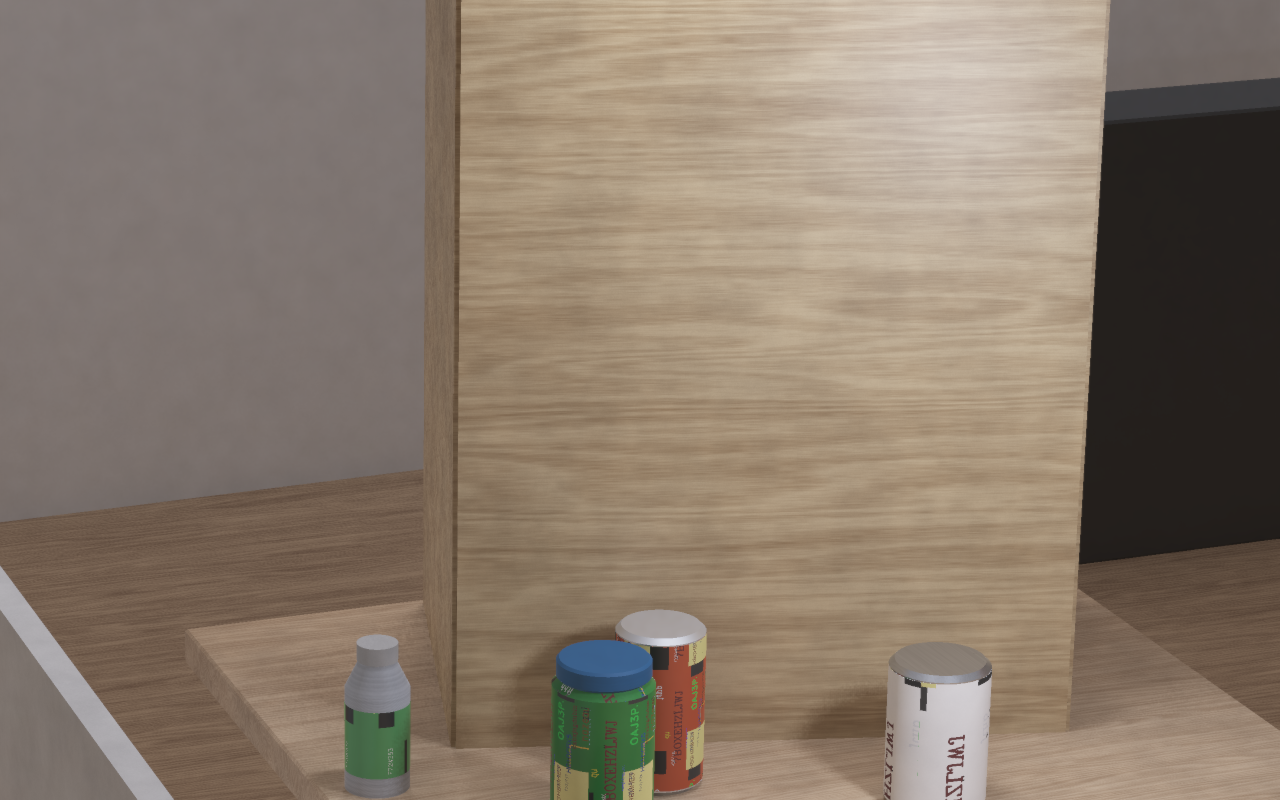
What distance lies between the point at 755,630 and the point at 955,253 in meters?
0.320

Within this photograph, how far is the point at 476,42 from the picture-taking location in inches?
114.20

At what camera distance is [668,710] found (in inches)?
116.76

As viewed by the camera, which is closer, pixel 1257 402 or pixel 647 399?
pixel 647 399

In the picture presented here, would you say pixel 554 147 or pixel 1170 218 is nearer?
pixel 554 147

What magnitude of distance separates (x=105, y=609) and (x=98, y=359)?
0.440 m

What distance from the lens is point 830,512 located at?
9.980 feet

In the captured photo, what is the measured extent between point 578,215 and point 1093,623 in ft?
2.122

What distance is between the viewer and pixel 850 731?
3.099 metres

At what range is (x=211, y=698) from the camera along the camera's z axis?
5013 millimetres

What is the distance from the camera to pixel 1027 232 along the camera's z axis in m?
2.993

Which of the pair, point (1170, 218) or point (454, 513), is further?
point (1170, 218)

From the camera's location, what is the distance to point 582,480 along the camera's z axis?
3011 mm

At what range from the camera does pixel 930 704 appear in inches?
115.39

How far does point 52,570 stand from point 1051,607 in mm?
2573

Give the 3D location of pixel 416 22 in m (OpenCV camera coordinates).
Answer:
(-0.305, -0.515, 5.635)

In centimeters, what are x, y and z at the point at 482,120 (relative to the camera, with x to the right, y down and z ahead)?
(-11.1, -19.8, 291.9)
